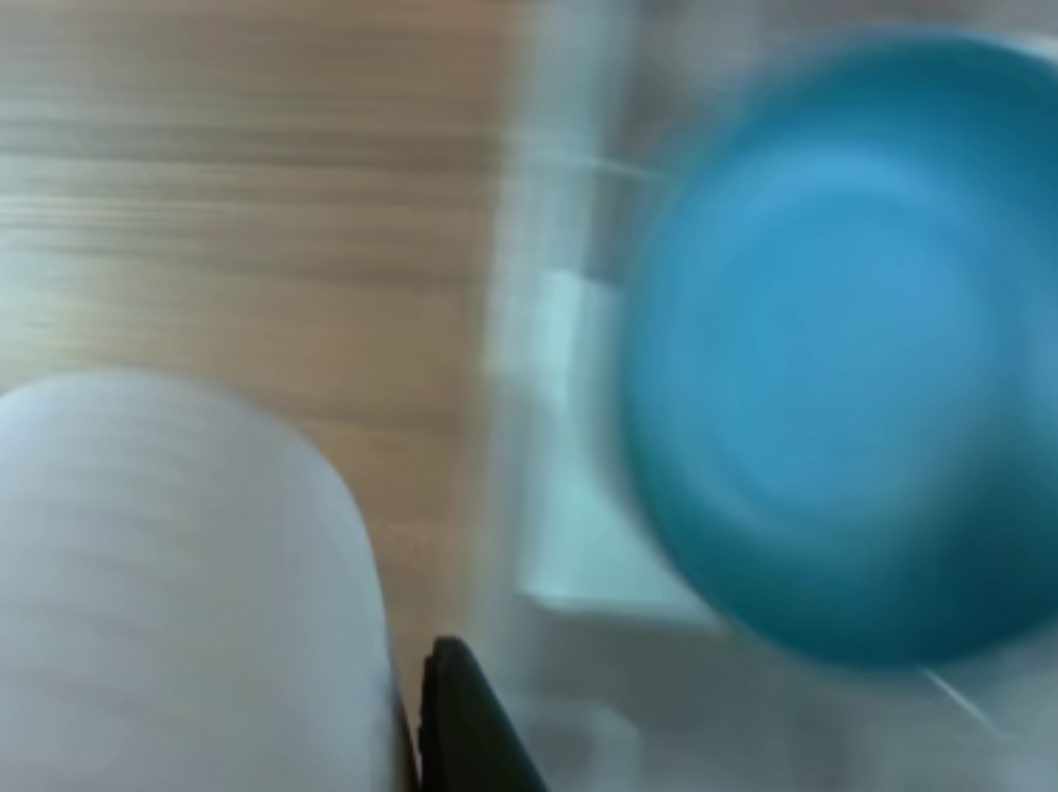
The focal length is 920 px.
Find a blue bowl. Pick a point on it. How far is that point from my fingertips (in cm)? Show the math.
Where the fingertips would meet: pixel (404, 681), depth: about 9.5 cm
Blue bowl: pixel (915, 343), depth: about 32.2 cm
Forward = object depth - fingertip depth = 32.2 - 9.5 = 22.7 cm
Right of the fingertips: about 17.8 cm
Down from the fingertips: about -3.8 cm
Distance = sqrt(forward^2 + right^2 + down^2) = sqrt(22.7^2 + 17.8^2 + (-3.8)^2) = 29.1 cm
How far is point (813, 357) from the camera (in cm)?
32.0
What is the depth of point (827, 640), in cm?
30.1
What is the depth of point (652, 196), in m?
0.338
